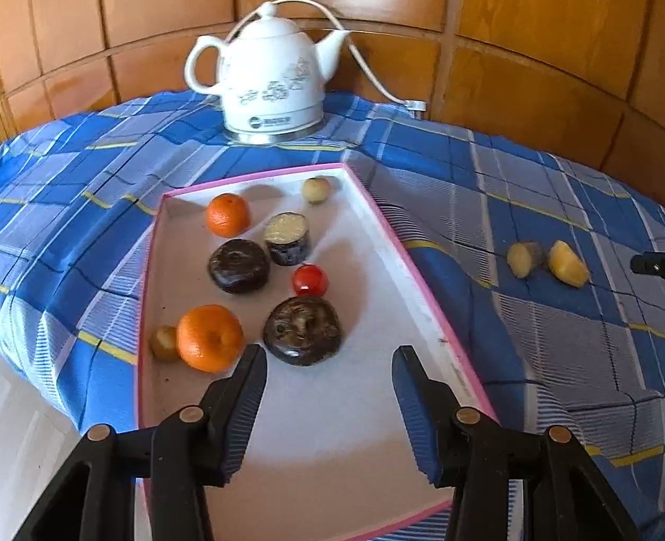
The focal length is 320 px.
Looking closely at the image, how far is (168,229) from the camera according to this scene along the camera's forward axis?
0.271 metres

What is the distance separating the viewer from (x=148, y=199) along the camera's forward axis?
312mm

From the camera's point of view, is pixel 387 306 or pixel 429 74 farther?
pixel 429 74

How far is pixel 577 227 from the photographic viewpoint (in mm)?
333

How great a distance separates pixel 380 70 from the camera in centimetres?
48.9

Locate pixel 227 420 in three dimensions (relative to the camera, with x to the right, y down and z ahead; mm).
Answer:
(-27, 39, 75)

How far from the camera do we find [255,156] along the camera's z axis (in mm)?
381

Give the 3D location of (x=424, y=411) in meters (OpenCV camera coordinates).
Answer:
(0.025, 0.038, 0.080)

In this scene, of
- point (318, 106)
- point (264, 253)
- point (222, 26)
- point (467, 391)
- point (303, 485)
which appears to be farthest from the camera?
point (222, 26)

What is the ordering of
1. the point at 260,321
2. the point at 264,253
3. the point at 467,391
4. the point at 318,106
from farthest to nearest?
the point at 318,106, the point at 264,253, the point at 260,321, the point at 467,391

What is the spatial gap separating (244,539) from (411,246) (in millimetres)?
235

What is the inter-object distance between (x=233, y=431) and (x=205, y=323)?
0.111 metres

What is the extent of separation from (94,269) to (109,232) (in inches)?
1.83

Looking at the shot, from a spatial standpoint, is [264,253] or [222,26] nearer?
[264,253]

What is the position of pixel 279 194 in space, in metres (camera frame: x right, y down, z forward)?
(-0.054, -0.077, 0.316)

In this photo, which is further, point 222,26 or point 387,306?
point 222,26

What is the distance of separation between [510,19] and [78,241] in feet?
2.280

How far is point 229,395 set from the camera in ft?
0.279

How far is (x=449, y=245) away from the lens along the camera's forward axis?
28.3 cm

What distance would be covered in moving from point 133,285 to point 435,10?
1.880 feet

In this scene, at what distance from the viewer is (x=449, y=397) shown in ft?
0.280

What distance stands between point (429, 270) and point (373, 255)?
5.1 cm

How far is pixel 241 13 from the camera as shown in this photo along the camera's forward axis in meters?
0.449
